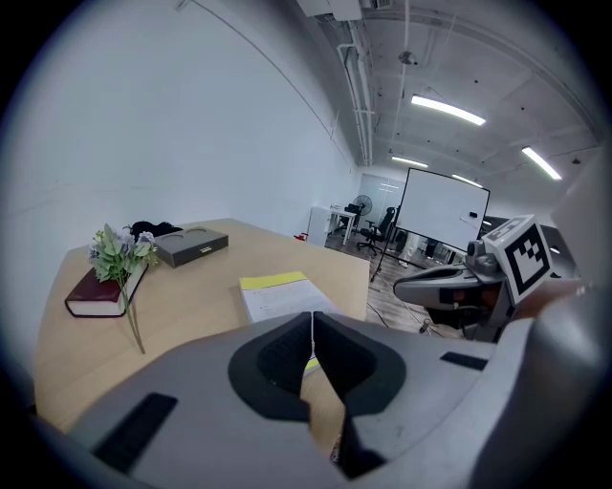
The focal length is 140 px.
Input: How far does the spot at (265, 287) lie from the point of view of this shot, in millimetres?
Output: Somewhere near 344 millimetres.
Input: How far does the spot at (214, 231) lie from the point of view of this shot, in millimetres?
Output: Somewhere near 545 millimetres.
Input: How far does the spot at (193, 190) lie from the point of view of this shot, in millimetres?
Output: Somewhere near 705 millimetres.
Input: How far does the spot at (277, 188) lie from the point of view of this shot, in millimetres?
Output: Somewhere near 1473 millimetres.
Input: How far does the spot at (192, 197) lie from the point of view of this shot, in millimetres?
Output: Somewhere near 712 millimetres.
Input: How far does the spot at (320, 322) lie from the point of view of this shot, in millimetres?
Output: Somewhere near 92 millimetres.
